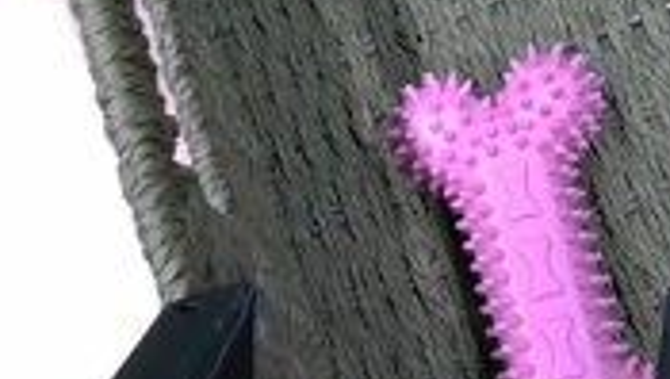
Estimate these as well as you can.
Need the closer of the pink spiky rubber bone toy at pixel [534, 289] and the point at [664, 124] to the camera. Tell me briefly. The pink spiky rubber bone toy at pixel [534, 289], it seems.
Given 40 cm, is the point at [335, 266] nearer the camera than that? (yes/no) yes
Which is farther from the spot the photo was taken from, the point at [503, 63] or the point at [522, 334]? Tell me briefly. The point at [503, 63] is further.
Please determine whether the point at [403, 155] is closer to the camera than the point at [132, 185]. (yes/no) no
